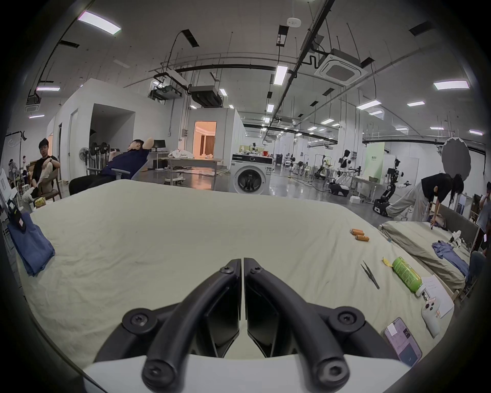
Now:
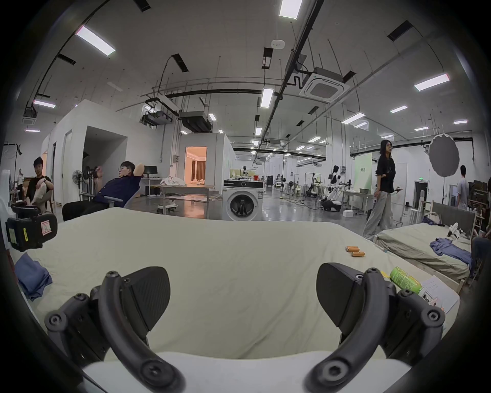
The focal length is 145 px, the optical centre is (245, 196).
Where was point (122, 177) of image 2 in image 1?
[131, 150]
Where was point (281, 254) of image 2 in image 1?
[285, 229]
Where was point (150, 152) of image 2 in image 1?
[158, 126]
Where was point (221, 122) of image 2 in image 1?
[232, 98]
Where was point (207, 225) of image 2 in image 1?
[213, 196]
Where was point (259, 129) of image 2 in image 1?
[271, 106]
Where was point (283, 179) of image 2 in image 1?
[292, 159]
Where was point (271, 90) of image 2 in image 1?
[286, 67]
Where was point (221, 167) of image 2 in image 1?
[230, 142]
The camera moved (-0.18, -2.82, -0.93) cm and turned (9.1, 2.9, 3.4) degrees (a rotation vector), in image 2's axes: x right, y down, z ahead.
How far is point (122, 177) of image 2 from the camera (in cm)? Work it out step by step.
Same point in image 1: (131, 150)
Lens distortion: too large to triangulate
Depth ≈ 139.0 cm
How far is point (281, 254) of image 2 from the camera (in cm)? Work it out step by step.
Same point in image 1: (285, 229)
Lens distortion: small
Corrected for the turn = (285, 229) rotated by (-9.1, -2.9, -3.4) degrees = (282, 251)
Parallax in y = 251 − 254 = -3 px, too small to triangulate
Depth ≈ 57.1 cm
